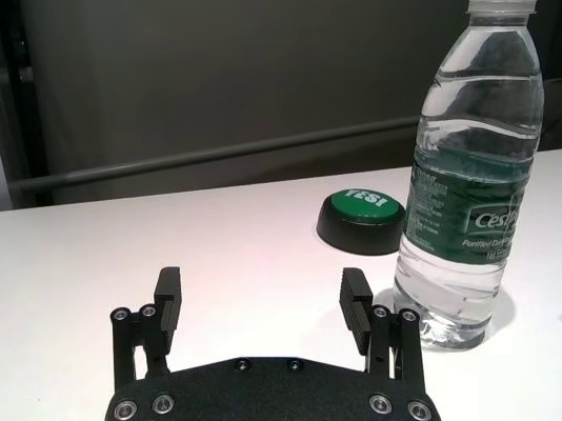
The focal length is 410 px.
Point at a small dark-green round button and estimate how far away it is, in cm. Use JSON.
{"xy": [359, 220], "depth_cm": 37.8}
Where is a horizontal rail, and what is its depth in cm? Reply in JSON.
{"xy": [87, 176], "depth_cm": 74.0}
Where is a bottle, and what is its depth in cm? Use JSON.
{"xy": [478, 136], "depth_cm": 22.1}
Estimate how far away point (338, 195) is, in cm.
41.6
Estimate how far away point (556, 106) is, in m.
1.04
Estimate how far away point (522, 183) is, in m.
0.23
